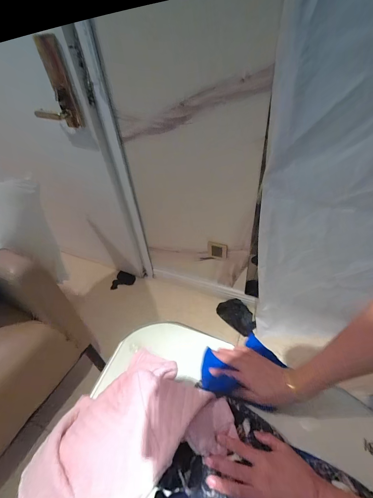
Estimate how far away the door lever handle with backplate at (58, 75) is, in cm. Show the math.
Edges: (39, 33), (70, 128)
Physical size: about 31.4 cm
Apparent size = sqrt((70 - 39)^2 + (128 - 33)^2) = 100 px
Focal length: about 240 px
Depth = focal length * physical size / apparent size = 240 * 31.4 / 100 = 75.4 cm
